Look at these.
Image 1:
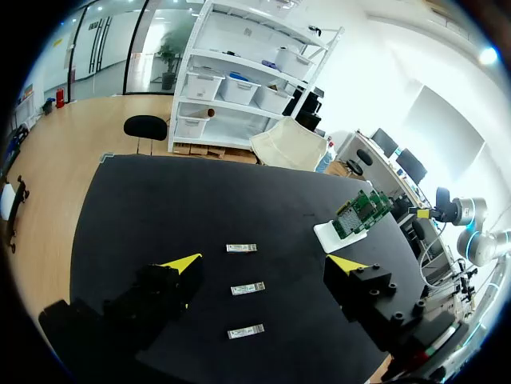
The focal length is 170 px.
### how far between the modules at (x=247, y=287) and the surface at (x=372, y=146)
approximately 297 centimetres

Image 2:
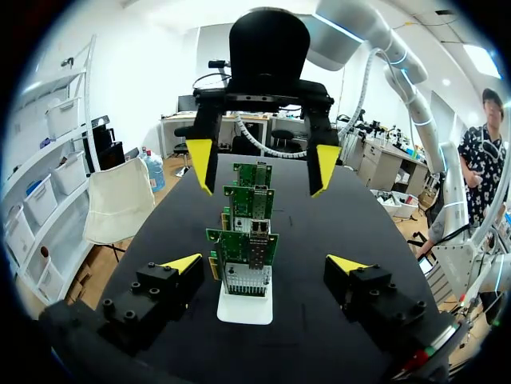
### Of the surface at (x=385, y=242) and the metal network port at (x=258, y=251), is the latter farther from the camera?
no

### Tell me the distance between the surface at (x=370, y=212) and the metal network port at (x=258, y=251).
approximately 45 centimetres

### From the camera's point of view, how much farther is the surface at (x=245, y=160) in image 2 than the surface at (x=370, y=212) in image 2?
approximately 25 centimetres

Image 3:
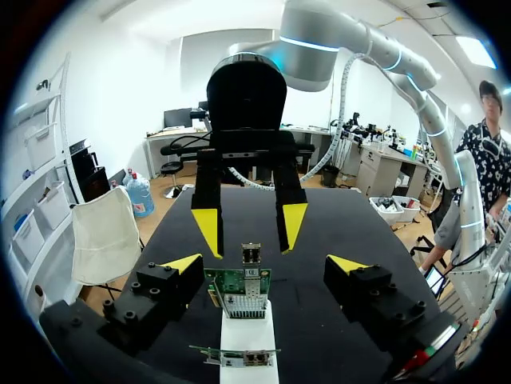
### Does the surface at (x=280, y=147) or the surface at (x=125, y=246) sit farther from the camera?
the surface at (x=125, y=246)

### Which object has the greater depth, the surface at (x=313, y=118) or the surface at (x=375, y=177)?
the surface at (x=313, y=118)

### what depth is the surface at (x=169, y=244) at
approximately 34 centimetres

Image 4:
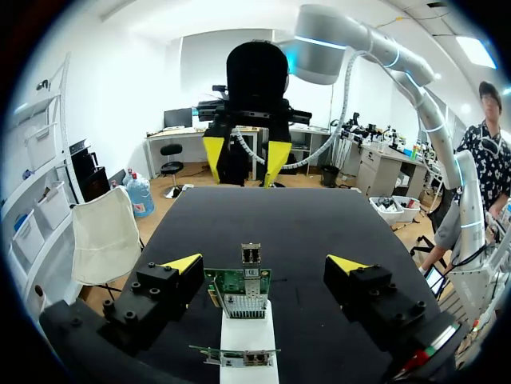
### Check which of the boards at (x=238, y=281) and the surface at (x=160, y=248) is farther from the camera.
the surface at (x=160, y=248)

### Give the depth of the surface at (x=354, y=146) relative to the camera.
approximately 216 centimetres

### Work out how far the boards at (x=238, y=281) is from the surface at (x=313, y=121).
approximately 296 centimetres

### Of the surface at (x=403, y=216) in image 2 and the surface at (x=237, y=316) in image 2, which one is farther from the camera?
the surface at (x=403, y=216) in image 2

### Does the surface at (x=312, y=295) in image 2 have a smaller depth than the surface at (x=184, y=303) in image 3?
no

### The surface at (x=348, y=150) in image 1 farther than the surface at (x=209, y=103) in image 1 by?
approximately 168 centimetres

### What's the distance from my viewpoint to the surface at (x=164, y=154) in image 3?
approximately 189 centimetres

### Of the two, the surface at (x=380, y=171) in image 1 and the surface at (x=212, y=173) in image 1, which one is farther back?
the surface at (x=380, y=171) in image 1

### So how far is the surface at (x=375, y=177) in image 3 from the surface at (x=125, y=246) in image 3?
approximately 232 centimetres

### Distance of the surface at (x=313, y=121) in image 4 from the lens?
approximately 262 centimetres

